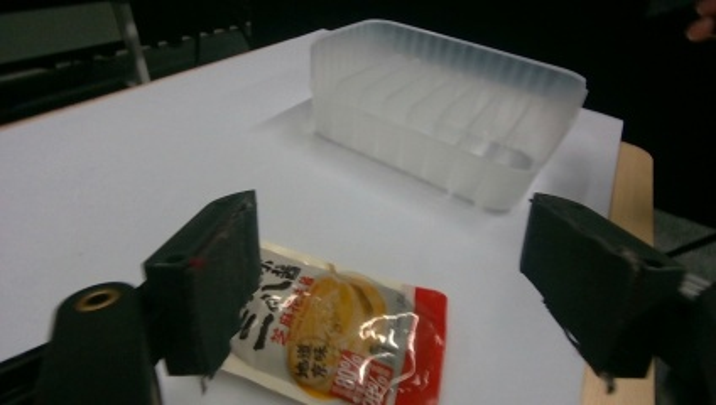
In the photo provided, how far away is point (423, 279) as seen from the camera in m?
0.256

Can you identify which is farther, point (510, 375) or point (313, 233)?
point (313, 233)

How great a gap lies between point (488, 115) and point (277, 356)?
327 mm

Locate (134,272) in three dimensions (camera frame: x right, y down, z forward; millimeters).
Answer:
(-144, 45, 235)

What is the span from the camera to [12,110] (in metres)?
1.482

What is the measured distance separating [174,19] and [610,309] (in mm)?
2604

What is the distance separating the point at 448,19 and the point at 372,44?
797 millimetres

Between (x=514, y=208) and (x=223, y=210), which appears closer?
(x=223, y=210)

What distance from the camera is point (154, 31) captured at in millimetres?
2087

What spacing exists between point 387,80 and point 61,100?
1.836m

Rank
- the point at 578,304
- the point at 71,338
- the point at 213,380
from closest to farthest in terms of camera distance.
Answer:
1. the point at 71,338
2. the point at 578,304
3. the point at 213,380

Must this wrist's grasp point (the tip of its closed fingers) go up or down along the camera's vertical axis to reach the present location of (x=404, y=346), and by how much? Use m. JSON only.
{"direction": "down", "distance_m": 0.072}

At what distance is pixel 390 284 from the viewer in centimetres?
24.0

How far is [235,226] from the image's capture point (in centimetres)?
8.1

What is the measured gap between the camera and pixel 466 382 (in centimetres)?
20.4

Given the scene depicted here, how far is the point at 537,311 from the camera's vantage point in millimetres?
246

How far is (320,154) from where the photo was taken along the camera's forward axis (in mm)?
358

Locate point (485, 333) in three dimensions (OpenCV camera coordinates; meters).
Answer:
(0.080, 0.082, 0.229)

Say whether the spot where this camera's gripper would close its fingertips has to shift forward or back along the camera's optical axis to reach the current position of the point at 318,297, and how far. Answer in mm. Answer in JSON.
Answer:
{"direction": "forward", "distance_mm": 99}

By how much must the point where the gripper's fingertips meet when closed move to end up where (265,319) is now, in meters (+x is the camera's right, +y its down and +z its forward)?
(-0.059, 0.056, 0.084)

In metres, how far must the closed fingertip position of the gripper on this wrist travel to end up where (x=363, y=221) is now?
0.180

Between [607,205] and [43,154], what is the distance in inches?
20.21

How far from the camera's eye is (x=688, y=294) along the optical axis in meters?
0.064

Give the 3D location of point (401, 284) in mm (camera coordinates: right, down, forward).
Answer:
(28, 54, 242)

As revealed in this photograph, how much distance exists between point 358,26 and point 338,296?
0.304 metres

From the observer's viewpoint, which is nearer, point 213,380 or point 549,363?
point 213,380

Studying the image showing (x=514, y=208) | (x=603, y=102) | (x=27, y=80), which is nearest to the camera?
(x=514, y=208)
